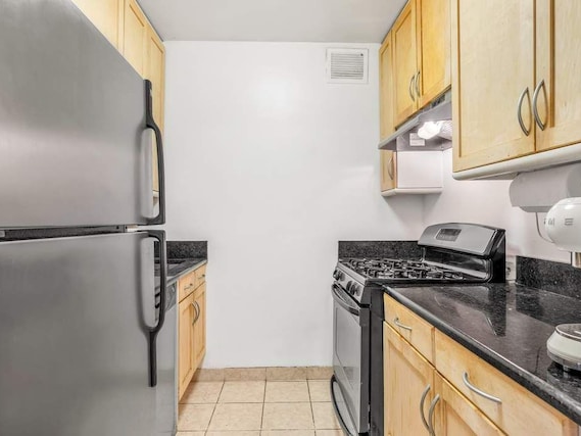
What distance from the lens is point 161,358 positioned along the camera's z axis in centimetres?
154

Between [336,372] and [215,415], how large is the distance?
81 cm

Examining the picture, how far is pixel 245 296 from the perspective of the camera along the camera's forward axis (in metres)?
2.85

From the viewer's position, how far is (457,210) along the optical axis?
2421mm

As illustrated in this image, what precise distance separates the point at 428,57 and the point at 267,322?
207 cm

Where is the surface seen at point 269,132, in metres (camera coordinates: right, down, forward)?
(-0.16, -0.66, 2.86)

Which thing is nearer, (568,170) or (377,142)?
(568,170)

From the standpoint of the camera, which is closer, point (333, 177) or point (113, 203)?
point (113, 203)

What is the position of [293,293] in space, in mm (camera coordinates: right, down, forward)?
(23, 579, 2863)

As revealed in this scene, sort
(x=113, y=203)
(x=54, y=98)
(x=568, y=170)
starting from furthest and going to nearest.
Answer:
(x=568, y=170) > (x=113, y=203) > (x=54, y=98)

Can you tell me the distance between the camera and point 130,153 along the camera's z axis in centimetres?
105

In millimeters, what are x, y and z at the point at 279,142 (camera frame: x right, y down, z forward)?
(-86, -579, 2865)

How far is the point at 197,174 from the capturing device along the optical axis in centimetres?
284

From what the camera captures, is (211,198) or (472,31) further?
(211,198)

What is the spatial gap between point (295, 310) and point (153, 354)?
175 cm

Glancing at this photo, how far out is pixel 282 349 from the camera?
2847mm

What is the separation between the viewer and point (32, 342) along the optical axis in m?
0.62

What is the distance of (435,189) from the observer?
2580mm

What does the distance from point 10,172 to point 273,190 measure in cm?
231

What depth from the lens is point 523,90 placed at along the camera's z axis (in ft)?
3.69

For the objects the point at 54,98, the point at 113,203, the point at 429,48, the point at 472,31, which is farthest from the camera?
the point at 429,48

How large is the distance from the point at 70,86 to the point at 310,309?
2405 millimetres

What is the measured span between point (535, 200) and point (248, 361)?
223cm
